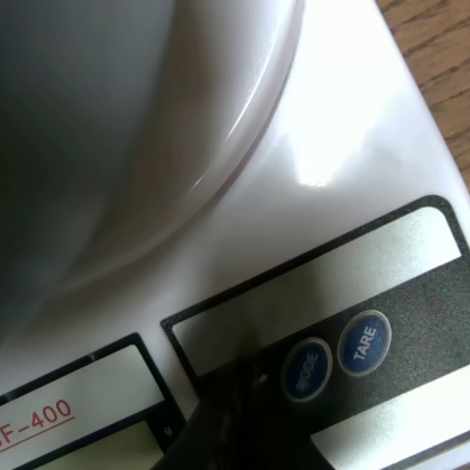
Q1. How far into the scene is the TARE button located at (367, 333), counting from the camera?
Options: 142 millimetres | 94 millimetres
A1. 94 millimetres

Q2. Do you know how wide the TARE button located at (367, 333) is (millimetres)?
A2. 11 millimetres

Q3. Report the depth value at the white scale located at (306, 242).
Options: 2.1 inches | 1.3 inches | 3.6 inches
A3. 3.6 inches

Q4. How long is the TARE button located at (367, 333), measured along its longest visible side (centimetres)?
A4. 1.6 centimetres

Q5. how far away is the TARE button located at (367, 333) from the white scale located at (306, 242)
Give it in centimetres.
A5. 2.5 centimetres

